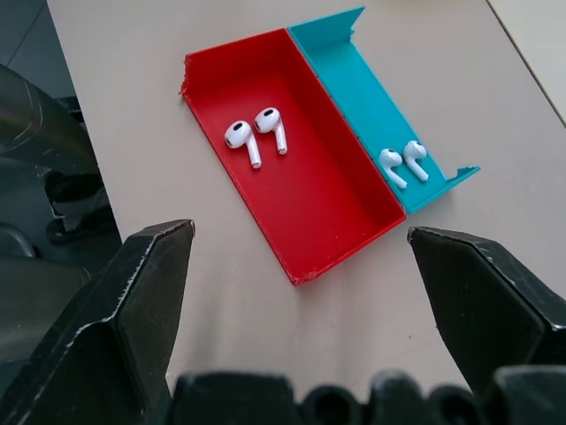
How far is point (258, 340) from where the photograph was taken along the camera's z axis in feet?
0.636

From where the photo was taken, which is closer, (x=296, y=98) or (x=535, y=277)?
(x=535, y=277)

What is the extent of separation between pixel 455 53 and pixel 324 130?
0.175 meters

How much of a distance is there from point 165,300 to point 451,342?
6.8cm

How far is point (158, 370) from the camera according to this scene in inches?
2.81

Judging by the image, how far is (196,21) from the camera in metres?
0.252

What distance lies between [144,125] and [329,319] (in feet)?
0.535

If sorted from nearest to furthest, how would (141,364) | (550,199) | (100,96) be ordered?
(141,364), (100,96), (550,199)

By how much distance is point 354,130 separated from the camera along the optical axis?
0.712ft

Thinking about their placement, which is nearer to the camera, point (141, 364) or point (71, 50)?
point (141, 364)

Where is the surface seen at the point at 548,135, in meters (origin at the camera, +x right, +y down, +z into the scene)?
(0.240, -0.067, 0.310)

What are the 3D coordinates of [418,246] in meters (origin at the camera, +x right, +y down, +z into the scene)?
(0.039, 0.010, 0.099)

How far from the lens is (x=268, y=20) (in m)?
0.271

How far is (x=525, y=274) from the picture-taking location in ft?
0.216

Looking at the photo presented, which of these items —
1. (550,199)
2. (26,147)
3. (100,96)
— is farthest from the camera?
(26,147)

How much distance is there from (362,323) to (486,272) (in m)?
0.154

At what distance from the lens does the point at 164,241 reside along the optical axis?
3.07 inches

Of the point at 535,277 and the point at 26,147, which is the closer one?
the point at 535,277

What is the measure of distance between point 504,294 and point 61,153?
58.5 cm

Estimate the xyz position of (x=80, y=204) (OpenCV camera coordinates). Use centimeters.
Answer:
(-39.8, -1.2, 69.9)

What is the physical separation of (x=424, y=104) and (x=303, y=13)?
0.122 m

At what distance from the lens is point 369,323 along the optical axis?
21.3 cm

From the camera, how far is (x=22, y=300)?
30.8cm
